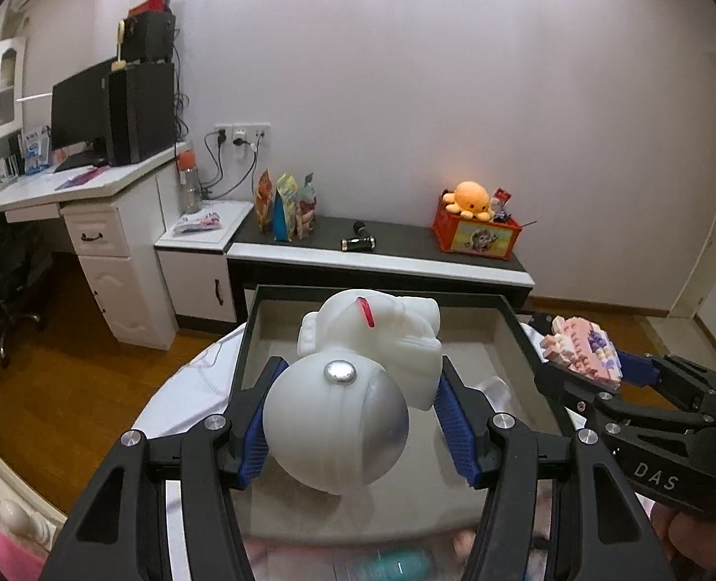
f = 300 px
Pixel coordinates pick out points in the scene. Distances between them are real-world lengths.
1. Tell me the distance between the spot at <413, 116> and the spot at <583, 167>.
about 92.0 cm
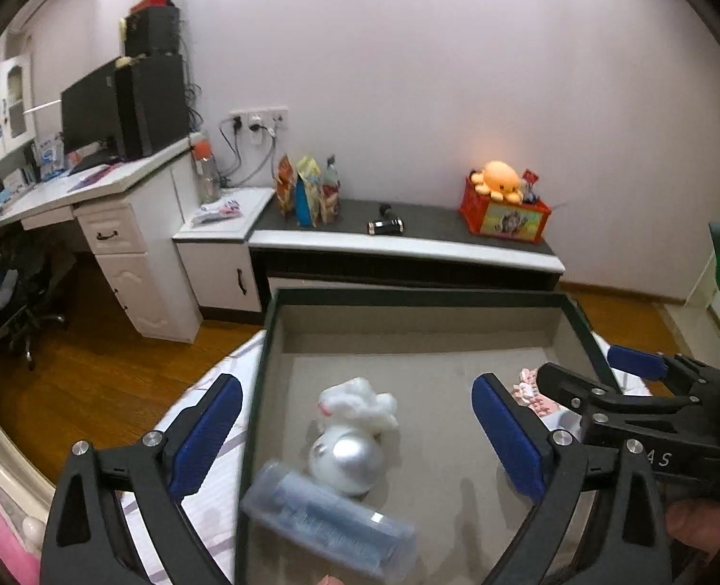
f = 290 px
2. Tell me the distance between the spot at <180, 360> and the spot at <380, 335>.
about 109.5 cm
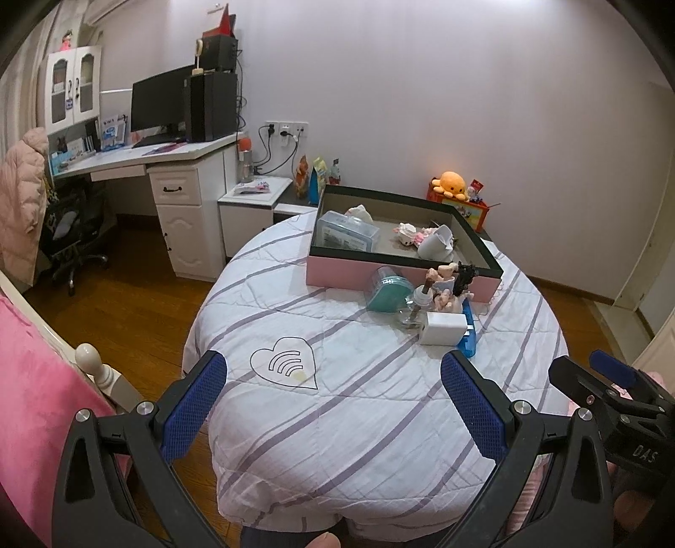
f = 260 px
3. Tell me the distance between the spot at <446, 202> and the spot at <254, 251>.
about 116.1 cm
